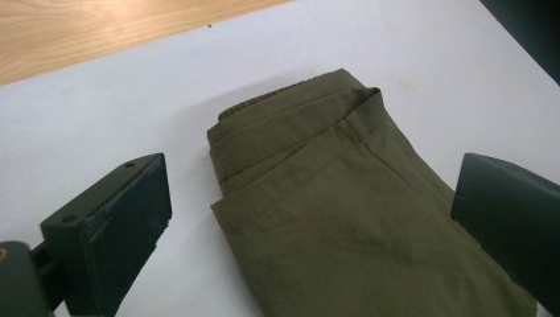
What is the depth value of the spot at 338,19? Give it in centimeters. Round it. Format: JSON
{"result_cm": 31}
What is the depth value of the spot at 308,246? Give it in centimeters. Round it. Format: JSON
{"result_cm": 17}
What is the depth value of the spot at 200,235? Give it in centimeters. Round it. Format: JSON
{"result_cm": 19}
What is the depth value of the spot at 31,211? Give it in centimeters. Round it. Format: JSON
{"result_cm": 17}
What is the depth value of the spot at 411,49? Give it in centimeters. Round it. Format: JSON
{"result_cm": 32}
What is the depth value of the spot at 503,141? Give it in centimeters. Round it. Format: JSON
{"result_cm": 31}
